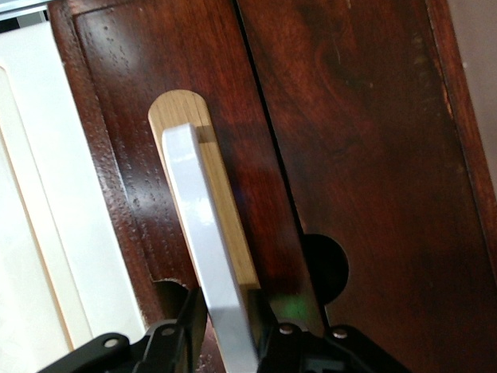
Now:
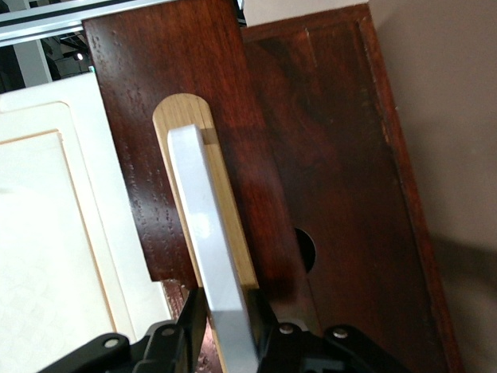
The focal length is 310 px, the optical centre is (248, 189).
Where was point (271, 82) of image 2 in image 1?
[287, 31]
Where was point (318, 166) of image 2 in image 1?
[353, 148]
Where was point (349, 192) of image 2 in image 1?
[395, 184]
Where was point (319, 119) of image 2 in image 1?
[354, 83]
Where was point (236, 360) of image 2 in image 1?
moved
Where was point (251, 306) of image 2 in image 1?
on the gripper
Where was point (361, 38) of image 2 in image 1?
out of view
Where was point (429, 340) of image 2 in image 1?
out of view
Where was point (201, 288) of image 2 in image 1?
moved
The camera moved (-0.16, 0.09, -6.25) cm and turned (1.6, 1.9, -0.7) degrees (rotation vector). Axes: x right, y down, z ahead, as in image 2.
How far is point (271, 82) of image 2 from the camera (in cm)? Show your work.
Match in image 1: (287, 31)
Lens distortion: small
With the camera's turn undone = (287, 31) rotated by (-1.6, -1.9, 0.7) degrees = (278, 43)
Parallax in y = 43 - 82 = -39 px
Pixels from centre = 43 - 189 = -146 px
Depth = (focal length * move down - pixels from centre * move ahead) / parallax = (310 * 0.09 - (-146) * (-6.25)) / (-39) = (27.9 - 912.5) / (-39) = -884.6 / (-39) = 22.7 cm
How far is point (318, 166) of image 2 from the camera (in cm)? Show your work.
Match in image 1: (353, 148)
Lens distortion: small
With the camera's turn undone = (353, 148) rotated by (-1.6, -1.9, 0.7) degrees = (342, 158)
Parallax in x = 342 - 318 = 24 px
Pixels from centre = 342 - 248 = 94 px
Depth = (focal length * move right - pixels from centre * move ahead) / parallax = (310 * (-0.16) - 94 * (-6.25)) / 24 = (-49.6 - (-587.5)) / 24 = 537.9 / 24 = 22.4 cm
